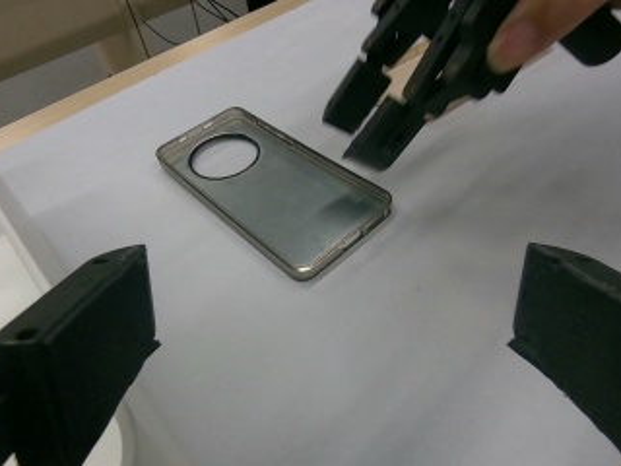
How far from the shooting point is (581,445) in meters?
0.162

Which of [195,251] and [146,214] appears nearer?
[195,251]

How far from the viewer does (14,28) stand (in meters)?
1.324

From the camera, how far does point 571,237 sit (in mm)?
232

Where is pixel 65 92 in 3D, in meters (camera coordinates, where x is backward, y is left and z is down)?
(-2.010, 1.198, -0.686)

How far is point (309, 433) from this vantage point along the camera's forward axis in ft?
0.569

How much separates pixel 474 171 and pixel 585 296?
0.700 feet

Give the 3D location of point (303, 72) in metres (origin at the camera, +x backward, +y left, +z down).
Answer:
(-0.399, 0.007, -0.152)

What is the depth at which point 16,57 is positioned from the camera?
1.367 metres

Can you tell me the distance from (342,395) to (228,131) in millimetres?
231

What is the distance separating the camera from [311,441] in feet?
0.562

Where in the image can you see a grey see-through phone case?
[272,191]

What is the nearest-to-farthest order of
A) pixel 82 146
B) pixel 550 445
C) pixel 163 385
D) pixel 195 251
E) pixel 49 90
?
pixel 550 445 < pixel 163 385 < pixel 195 251 < pixel 82 146 < pixel 49 90

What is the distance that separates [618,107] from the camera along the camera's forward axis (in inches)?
12.19

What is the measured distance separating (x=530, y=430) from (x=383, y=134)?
0.142m

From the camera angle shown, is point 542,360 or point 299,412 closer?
point 542,360

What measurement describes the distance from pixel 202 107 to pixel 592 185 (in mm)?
303

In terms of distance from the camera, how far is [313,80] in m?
0.385
